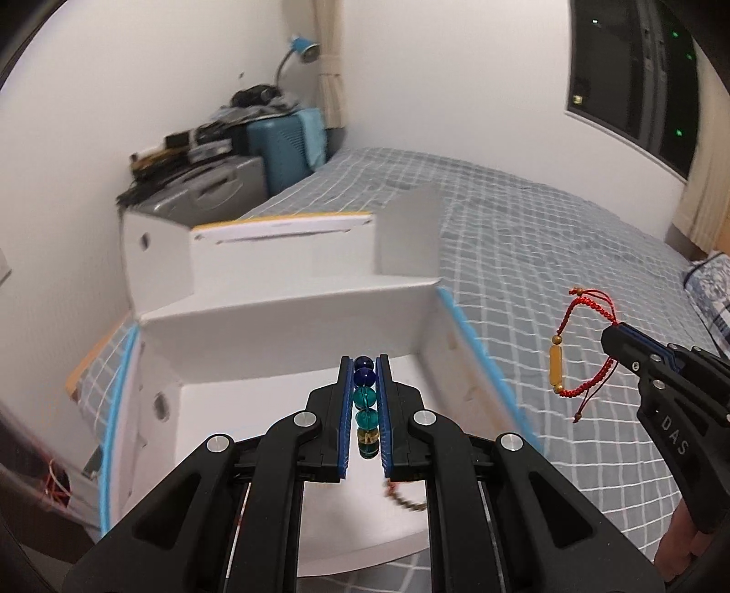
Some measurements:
the surface at column 185, row 377 camera depth	29.4cm
farther from viewpoint the surface at column 385, row 152 vs the surface at column 574, row 234	the surface at column 385, row 152
depth difference (the surface at column 295, row 131 farther than the surface at column 346, row 400)	78.4cm
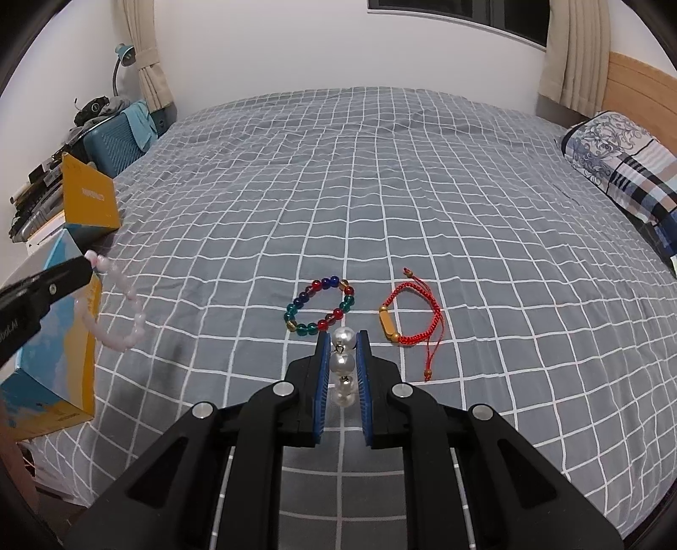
the surface at column 347, row 290 camera depth	25.3cm
farther from viewpoint the surface at column 375, row 210 vs the surface at column 350, row 439	the surface at column 375, row 210
depth difference (the surface at column 144, row 206 farther than the surface at column 179, row 445)	39.7cm
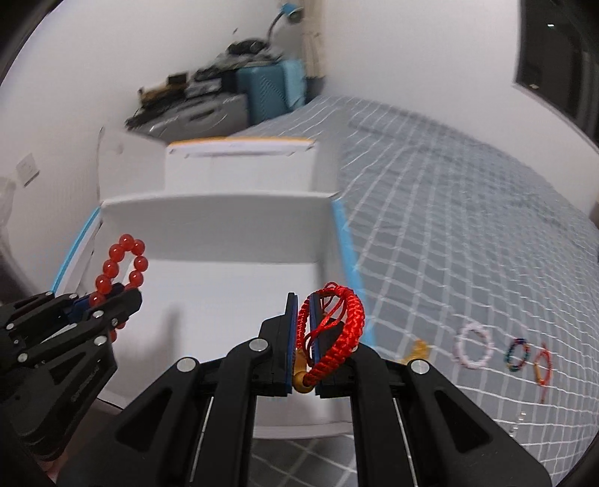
the surface at column 305, row 434 camera depth	10.4cm
farther from viewpoint the surface at column 151, row 379 vs the surface at column 128, row 293	the surface at column 151, row 379
depth difference (the surface at column 294, row 67 farther than the surface at column 309, row 304)	74.5cm
